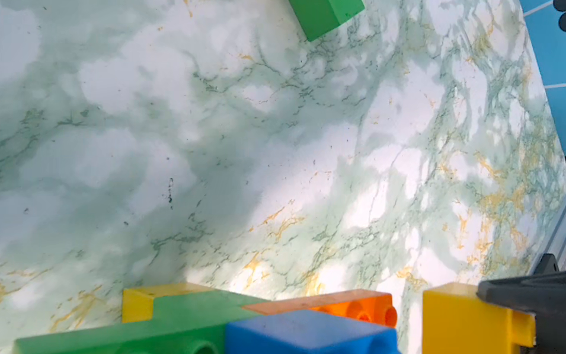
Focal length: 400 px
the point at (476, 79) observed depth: 0.426 meters
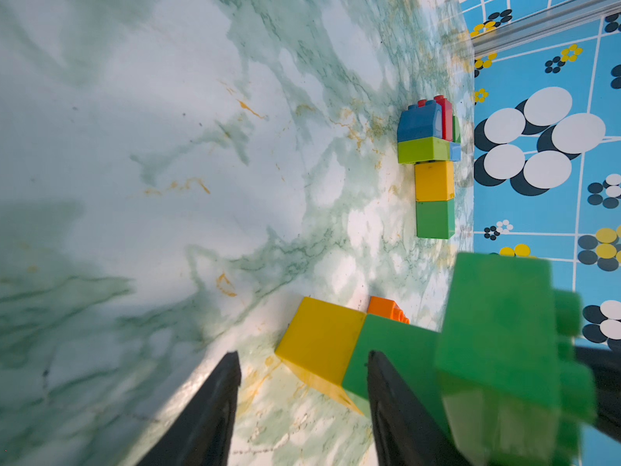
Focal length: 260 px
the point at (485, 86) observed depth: 0.635 meters
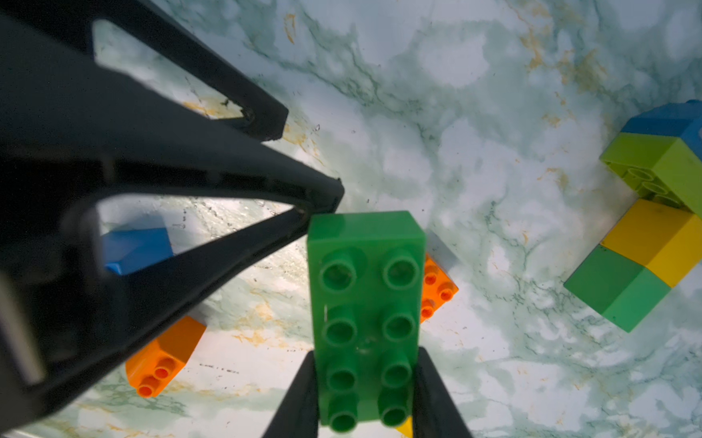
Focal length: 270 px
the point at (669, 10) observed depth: 0.146 meters
